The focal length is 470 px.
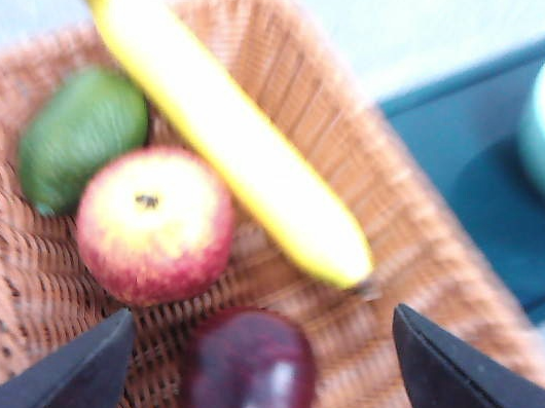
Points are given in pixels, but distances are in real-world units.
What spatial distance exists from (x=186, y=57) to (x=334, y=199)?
10.3cm

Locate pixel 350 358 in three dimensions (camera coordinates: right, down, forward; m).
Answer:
(0.039, 0.077, 0.235)

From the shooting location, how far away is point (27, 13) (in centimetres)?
34.8

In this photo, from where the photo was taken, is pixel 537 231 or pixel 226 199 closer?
pixel 226 199

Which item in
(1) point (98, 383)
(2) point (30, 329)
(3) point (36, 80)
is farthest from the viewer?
(3) point (36, 80)

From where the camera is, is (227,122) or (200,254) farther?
(227,122)

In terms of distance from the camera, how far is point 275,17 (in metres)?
0.27

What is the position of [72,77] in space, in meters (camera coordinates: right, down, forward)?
(-0.106, -0.067, 0.247)

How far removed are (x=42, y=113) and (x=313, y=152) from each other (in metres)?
0.14

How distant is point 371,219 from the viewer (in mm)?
235

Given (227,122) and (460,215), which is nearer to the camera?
(227,122)

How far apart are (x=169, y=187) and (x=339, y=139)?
0.10m

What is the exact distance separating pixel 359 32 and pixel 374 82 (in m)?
0.05

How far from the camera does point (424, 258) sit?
211 millimetres

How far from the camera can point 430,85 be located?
323 millimetres

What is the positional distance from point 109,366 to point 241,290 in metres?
0.15

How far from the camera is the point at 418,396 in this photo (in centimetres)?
10.7

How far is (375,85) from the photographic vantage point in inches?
12.77

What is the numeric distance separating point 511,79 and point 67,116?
0.29 meters

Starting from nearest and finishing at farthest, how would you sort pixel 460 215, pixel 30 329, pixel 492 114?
pixel 30 329, pixel 460 215, pixel 492 114

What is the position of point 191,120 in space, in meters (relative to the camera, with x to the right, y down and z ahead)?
(-0.040, -0.042, 0.233)

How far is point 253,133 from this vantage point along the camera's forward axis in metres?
0.24

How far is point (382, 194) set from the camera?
22.7 cm
